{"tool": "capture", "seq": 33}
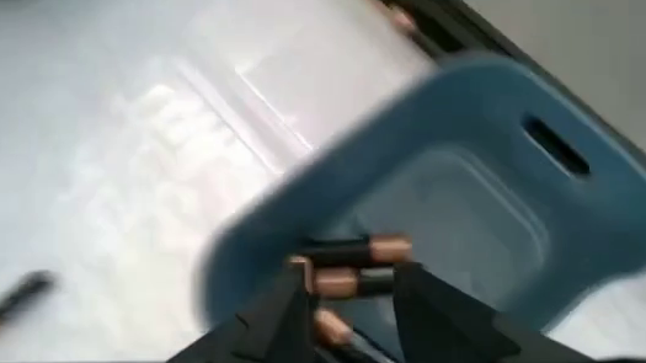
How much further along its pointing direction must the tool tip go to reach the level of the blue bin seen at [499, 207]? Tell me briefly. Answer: Estimated 3.3 inches.
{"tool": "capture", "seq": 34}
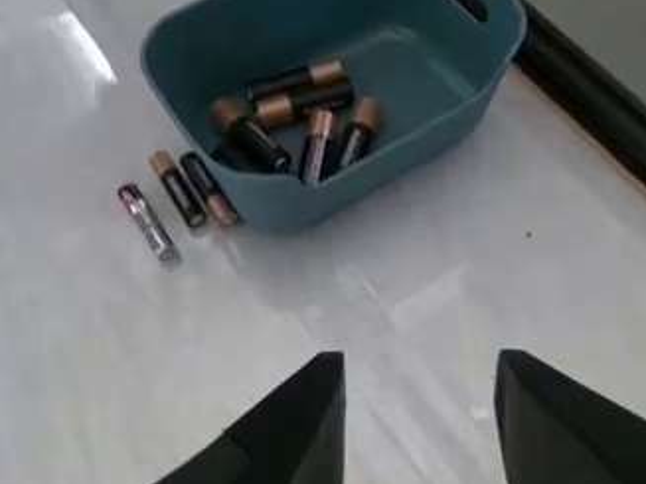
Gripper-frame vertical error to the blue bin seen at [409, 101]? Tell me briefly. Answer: Moving 1.1 inches up aligns it.
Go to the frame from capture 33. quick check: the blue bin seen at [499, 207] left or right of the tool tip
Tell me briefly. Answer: The answer is right.
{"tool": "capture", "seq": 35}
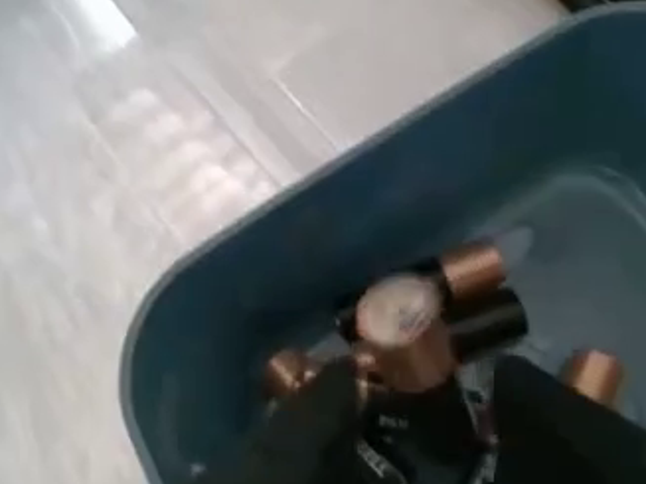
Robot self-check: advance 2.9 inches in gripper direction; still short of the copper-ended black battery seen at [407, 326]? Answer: No.
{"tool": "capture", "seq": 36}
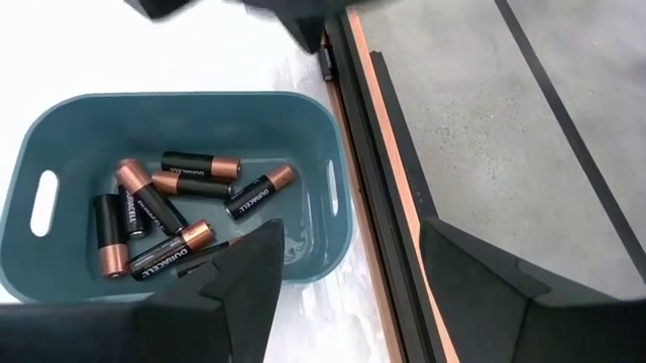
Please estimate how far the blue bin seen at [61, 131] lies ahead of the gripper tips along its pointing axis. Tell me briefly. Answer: 3.0 inches.
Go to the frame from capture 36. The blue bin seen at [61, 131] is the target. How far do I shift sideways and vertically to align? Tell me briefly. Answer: Move the gripper 5.9 inches to the left and 0.8 inches up.
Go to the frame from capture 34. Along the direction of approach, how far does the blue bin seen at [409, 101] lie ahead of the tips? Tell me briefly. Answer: Looks like 9.7 inches.
